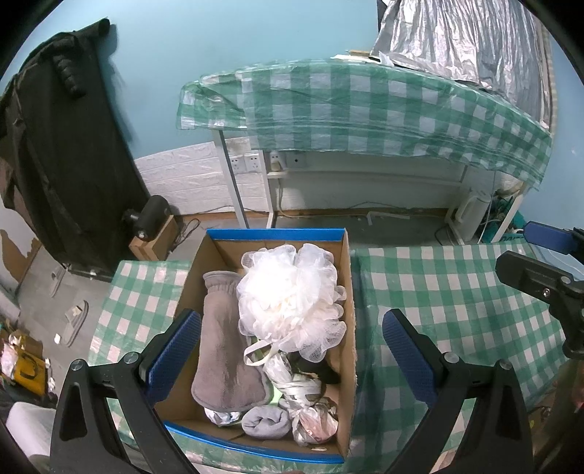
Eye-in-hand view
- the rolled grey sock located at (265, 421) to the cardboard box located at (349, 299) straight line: 19.7 centimetres
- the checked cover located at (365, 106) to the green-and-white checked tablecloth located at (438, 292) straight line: 37.2 centimetres
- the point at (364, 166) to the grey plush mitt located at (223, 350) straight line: 82.9 centimetres
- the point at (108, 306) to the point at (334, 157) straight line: 88.6 centimetres
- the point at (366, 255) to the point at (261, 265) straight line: 21.7 centimetres
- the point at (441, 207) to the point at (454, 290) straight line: 79.2 centimetres
